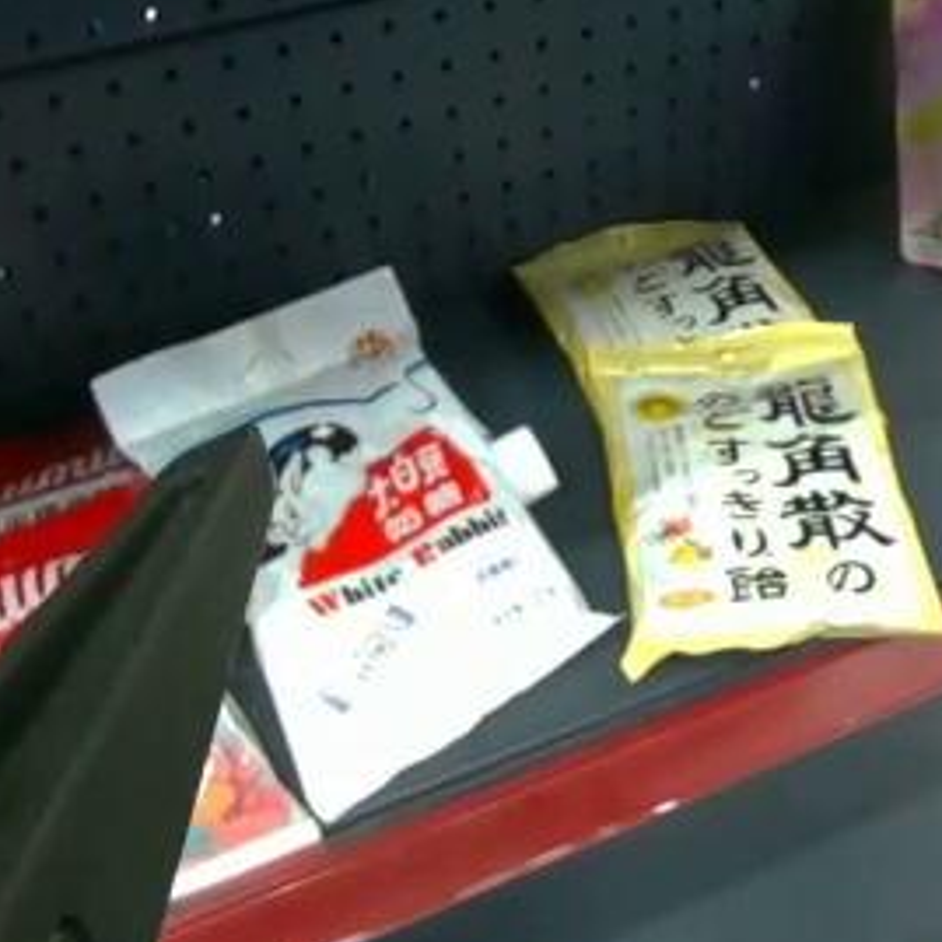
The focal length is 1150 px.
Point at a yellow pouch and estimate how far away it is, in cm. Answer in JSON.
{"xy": [772, 555], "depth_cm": 46.9}
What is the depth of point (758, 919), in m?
0.787
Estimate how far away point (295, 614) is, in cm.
43.7
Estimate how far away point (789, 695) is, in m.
0.466
